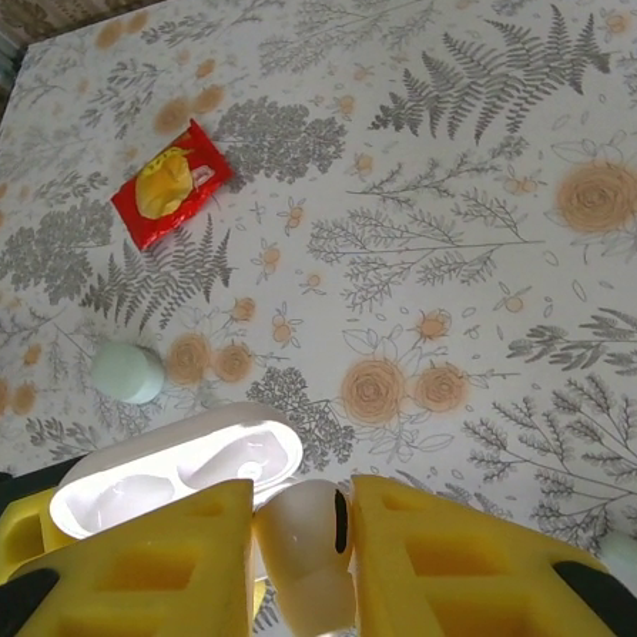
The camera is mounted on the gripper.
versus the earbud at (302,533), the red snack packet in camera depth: farther
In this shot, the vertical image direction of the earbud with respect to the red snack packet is down.
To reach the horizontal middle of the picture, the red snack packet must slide right.
